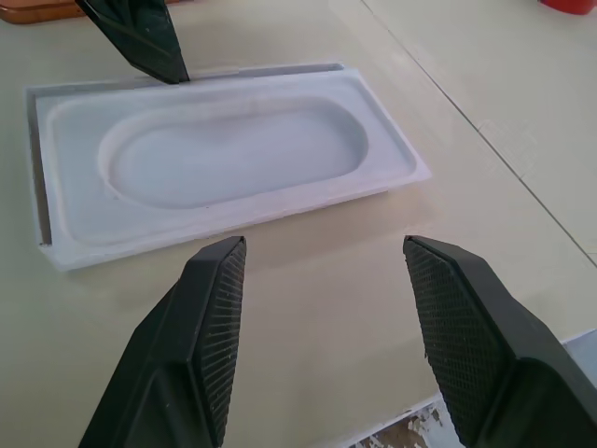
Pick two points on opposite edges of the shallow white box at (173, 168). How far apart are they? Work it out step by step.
Actual size: about 20.4 cm
Edges: (33, 180), (412, 148)
Size in the image = sqrt((412 - 33)^2 + (180 - 148)^2) = 380 px
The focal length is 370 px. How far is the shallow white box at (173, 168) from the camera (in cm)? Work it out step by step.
Distance = focal length * actual size / size in the image = 370 * 20.4 / 380 = 19.9 cm
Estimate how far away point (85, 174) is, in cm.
17.3
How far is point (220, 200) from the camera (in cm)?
18.9
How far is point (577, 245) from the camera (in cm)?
24.3
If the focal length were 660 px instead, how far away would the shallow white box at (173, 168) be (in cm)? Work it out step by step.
Distance = focal length * actual size / size in the image = 660 * 20.4 / 380 = 35.4 cm
